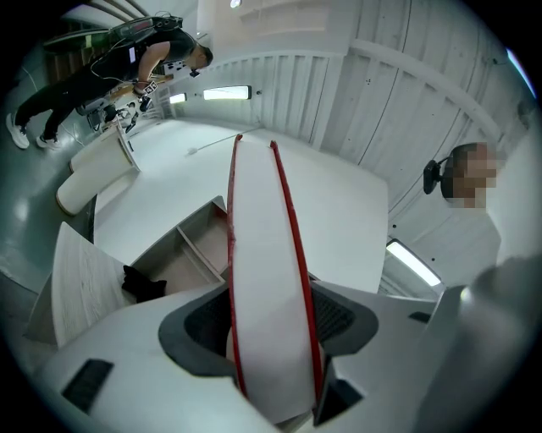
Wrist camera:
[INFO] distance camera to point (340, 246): 0.7 m
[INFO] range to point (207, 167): 1.1 m
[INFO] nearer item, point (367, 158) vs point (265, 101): point (367, 158)
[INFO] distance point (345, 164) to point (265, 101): 1.6 m
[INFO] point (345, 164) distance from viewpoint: 1.3 m
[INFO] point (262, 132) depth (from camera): 1.8 m
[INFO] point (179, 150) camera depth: 1.4 m
